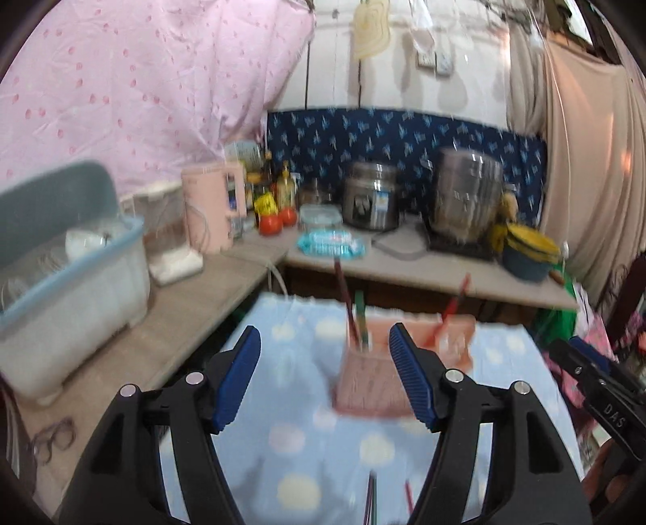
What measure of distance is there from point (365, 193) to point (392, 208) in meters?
0.130

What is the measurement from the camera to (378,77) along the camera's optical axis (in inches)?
38.69

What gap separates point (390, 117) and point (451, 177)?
0.467m

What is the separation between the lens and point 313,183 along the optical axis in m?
1.133

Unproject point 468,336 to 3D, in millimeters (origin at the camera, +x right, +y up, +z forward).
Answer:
(211, -109, 307)

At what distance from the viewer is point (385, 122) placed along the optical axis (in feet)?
3.238

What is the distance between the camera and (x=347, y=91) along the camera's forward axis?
3.463ft

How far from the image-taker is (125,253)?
1.007 ft

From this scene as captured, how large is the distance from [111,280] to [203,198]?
367 mm

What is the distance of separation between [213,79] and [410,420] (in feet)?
3.861

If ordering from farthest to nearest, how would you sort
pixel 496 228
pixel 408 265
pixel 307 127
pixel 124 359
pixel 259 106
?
pixel 307 127 > pixel 259 106 > pixel 496 228 > pixel 408 265 > pixel 124 359

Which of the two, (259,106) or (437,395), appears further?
(259,106)

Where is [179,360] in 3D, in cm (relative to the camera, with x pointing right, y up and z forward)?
(-23.1, -15.8, 32.7)

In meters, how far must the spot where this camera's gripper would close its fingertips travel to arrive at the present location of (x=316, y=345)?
0.329

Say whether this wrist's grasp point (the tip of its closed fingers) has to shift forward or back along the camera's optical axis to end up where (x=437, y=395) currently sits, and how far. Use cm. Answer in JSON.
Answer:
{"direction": "back", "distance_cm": 6.3}

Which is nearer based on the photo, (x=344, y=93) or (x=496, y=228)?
(x=496, y=228)

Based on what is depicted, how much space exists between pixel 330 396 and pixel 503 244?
0.817 m

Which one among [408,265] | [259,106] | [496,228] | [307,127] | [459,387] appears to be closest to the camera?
[459,387]

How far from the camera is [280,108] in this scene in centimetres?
116.9

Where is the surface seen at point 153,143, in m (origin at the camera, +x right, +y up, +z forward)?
(-0.505, 0.352, 0.547)

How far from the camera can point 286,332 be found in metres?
0.459

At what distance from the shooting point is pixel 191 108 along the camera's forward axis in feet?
2.097

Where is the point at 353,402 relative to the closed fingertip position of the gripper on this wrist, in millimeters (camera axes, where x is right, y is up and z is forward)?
(42, -157, 169)

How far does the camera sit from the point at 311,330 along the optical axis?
0.474 meters

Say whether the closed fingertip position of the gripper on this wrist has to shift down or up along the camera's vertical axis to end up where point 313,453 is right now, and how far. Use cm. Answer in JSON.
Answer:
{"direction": "down", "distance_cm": 21.4}

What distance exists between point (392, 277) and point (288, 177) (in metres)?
0.680

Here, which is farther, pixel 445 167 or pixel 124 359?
pixel 445 167
